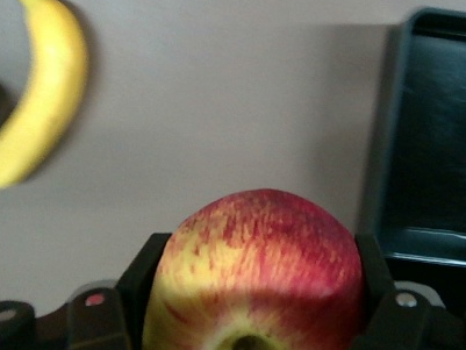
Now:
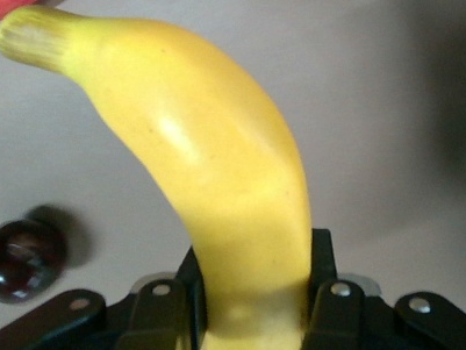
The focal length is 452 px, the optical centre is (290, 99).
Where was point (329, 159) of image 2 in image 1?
[231, 126]
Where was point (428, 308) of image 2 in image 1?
on the gripper
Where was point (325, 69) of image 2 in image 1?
[255, 59]
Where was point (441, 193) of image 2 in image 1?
[301, 183]
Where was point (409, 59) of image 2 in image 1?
[315, 76]
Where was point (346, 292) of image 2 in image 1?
on the gripper
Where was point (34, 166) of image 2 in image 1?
out of view
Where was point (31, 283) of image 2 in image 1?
out of view
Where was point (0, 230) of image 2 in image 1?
out of view
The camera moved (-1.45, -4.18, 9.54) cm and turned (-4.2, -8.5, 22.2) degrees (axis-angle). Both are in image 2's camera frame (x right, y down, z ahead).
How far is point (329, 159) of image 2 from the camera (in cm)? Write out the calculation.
In image 1: (231, 126)
Lens distortion: small
Corrected for the turn = (231, 126) rotated by (4.2, 8.5, -22.2) degrees = (305, 101)
Shift in y = 101 - 159 = -58 px
Pixels from centre = 101 - 99 = 2 px
Depth = (focal length × move down - pixels from centre × move ahead) / shift = (452 × (-4.18) - 2 × 9.54) / (-58) = (-1889.36 - 19.08) / (-58) = -1908.44 / (-58) = 32.9 cm
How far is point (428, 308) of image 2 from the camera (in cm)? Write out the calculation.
In image 1: it moves with the camera, so can't triangulate
Estimated depth ≈ 10.7 cm
